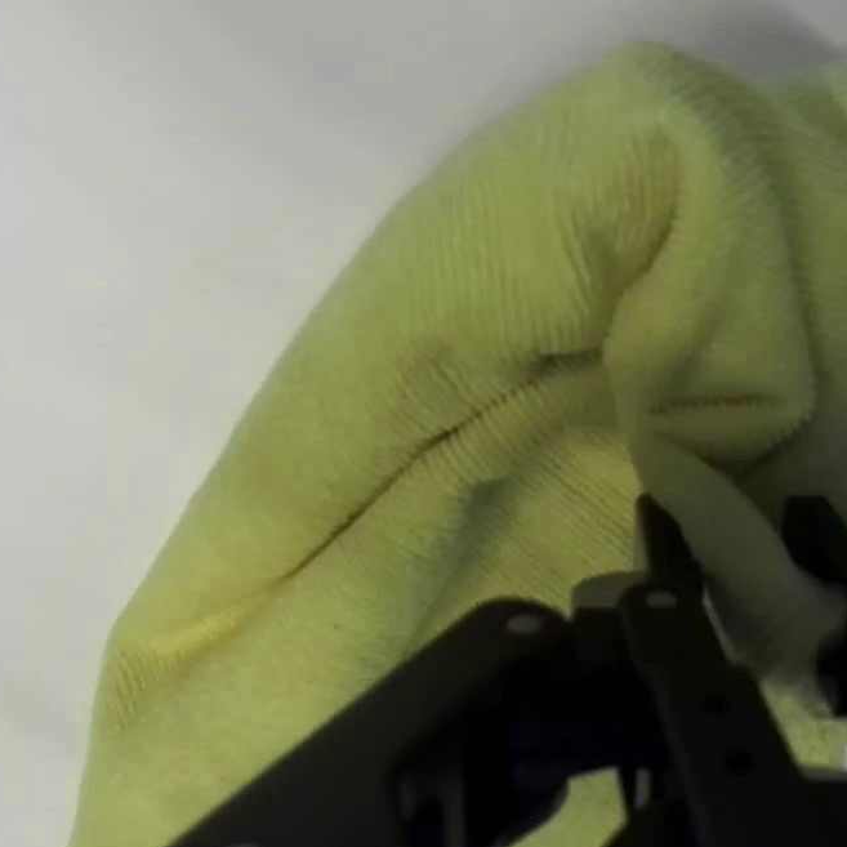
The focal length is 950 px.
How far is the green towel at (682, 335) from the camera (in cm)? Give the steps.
True span ~ 9.7 cm
Edges: (595, 67), (791, 665)
Apparent span = sqrt((791 - 595)**2 + (665 - 67)**2) = 629 px
Depth = focal length * true span / apparent span = 950 * 9.7 / 629 = 14.7 cm
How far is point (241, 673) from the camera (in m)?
0.18
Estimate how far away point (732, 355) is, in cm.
15.3
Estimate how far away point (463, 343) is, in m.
0.15
